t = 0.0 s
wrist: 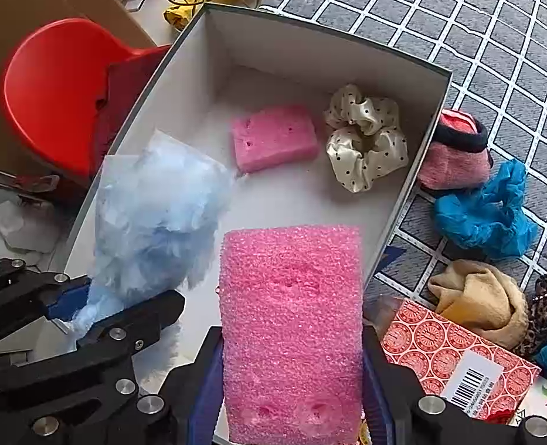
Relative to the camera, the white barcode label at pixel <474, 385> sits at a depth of 0.129m.
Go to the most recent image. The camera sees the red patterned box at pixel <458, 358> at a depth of 0.133m.
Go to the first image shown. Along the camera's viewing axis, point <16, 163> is 0.777m out.
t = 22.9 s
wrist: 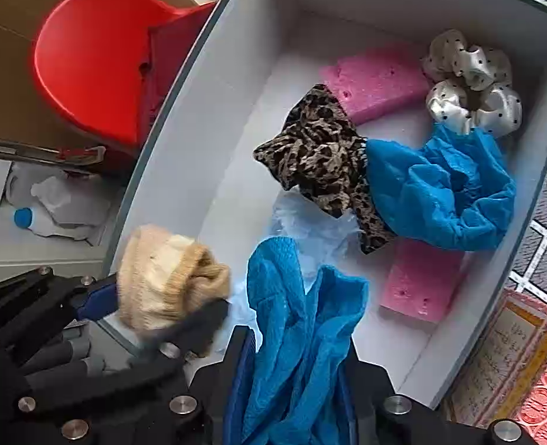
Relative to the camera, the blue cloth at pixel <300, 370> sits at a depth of 0.090m.
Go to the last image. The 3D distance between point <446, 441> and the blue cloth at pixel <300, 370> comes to 0.043m.
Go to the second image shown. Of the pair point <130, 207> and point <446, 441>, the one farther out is point <130, 207>.
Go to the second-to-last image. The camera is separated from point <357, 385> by 0.103m.
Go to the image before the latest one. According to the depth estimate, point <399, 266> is 0.289m from the camera.
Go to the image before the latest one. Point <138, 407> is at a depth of 0.076m.
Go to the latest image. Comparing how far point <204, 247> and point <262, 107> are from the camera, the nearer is point <204, 247>.
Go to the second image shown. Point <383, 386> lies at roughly 0.081m from the camera.
